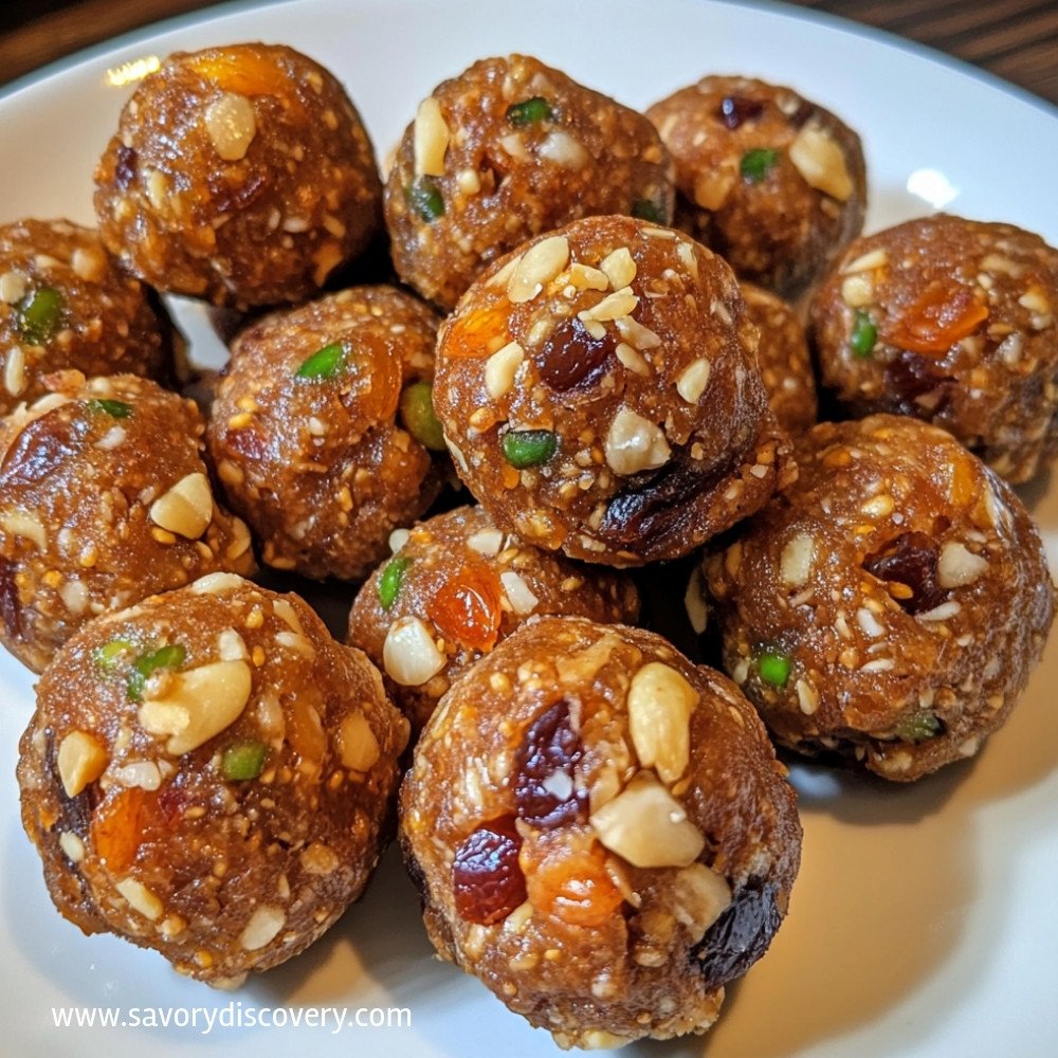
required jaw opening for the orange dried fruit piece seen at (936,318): 0.7 cm
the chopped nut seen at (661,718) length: 1.1 cm
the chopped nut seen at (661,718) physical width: 0.5 cm
